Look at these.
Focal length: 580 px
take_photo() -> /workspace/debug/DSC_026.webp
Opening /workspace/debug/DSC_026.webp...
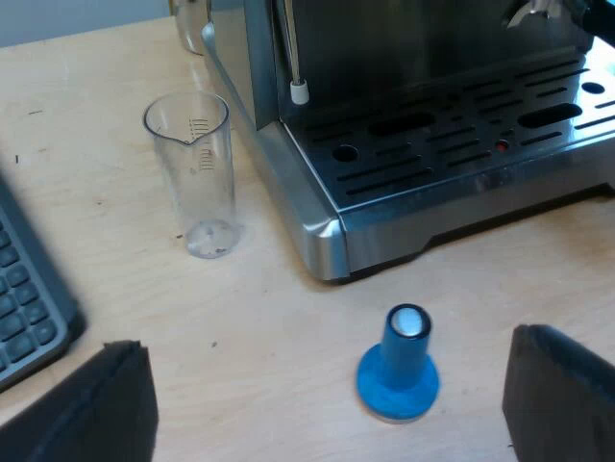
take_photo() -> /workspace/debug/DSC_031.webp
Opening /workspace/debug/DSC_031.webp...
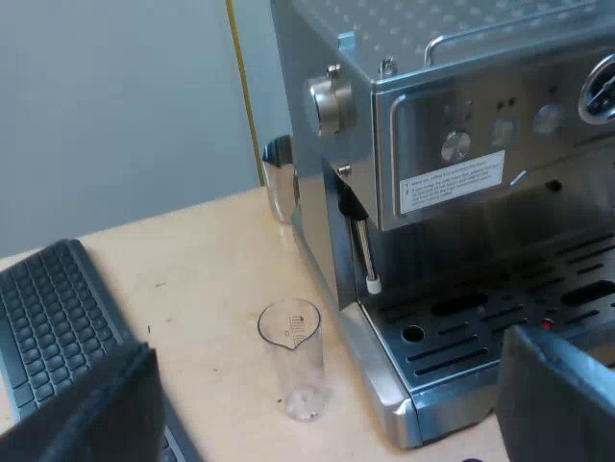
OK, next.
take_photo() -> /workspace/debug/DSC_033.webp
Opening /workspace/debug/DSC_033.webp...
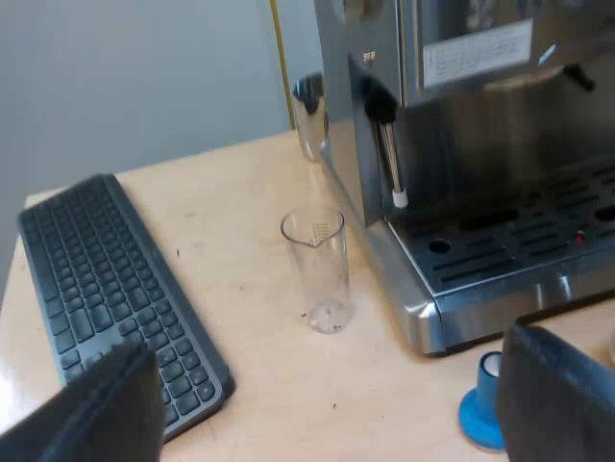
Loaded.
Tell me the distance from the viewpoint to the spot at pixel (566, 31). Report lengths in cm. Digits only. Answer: 35.7
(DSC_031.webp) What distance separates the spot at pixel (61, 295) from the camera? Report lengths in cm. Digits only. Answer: 67.8
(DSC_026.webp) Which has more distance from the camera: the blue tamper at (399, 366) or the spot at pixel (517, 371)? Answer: blue tamper at (399, 366)
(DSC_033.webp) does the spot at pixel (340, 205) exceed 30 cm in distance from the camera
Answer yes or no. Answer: Yes.
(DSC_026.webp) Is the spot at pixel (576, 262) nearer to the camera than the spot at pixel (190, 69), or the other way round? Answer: spot at pixel (576, 262)
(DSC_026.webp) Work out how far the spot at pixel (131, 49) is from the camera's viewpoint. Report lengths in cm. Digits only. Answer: 64.2
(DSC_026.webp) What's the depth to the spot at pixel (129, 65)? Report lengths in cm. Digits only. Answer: 62.0
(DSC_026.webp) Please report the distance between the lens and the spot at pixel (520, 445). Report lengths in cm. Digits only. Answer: 11.5
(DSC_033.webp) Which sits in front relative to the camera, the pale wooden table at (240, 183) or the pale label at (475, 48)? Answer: pale label
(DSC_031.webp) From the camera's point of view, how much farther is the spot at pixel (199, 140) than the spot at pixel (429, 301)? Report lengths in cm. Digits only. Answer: 48.6
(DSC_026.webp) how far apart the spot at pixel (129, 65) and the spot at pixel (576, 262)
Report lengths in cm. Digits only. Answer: 47.6
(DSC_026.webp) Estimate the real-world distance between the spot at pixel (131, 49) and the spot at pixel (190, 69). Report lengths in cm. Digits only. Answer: 8.2
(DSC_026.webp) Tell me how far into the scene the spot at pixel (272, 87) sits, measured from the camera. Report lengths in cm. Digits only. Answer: 43.7
